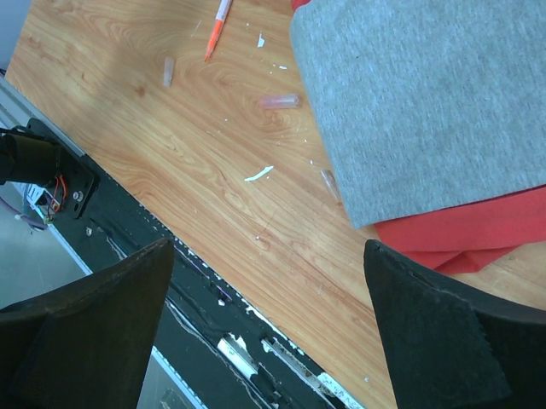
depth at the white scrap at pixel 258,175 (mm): 327
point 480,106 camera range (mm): 211
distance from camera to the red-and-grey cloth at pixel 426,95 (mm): 226
